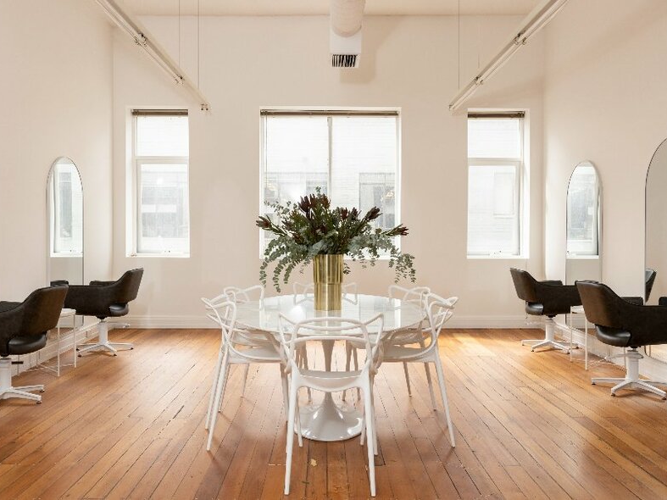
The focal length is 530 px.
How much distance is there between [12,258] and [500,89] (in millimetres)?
6461

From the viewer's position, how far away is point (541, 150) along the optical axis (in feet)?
24.8

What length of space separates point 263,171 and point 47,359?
3.71 metres

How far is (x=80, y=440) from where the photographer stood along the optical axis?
3.43 meters

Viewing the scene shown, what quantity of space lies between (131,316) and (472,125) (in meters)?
5.64

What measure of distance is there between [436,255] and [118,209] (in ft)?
15.0

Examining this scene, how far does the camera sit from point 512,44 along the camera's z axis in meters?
4.75

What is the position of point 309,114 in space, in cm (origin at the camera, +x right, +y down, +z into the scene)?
(-34, -195, 756)

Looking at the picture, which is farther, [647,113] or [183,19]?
[183,19]

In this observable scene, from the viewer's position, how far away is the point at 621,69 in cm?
545

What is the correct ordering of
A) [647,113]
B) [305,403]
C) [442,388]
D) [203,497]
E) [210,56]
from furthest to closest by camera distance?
[210,56] > [647,113] > [305,403] > [442,388] > [203,497]

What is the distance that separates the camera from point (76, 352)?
225 inches

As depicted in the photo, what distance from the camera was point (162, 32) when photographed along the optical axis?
7.36 meters

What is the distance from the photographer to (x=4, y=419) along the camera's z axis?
12.4 feet

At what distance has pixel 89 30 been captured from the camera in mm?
6665

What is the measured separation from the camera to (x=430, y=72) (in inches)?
293

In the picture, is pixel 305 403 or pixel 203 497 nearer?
pixel 203 497

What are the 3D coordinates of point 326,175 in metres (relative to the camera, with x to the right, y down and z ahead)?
(-0.10, -1.09, 7.65)

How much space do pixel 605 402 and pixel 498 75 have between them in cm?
494

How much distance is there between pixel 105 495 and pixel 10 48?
14.1 feet

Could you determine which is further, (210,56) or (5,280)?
(210,56)

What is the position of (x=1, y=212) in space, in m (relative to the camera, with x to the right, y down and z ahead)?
(-3.06, -0.35, 4.76)

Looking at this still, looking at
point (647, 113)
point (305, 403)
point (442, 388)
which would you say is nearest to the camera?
point (442, 388)
